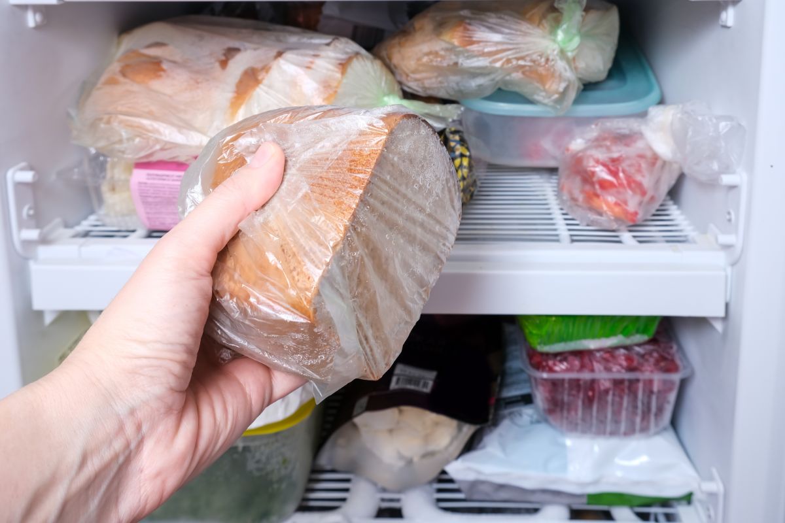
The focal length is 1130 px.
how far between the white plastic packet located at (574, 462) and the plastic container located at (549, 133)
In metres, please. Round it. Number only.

0.24

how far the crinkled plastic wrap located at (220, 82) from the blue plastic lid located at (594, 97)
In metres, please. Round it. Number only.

0.28

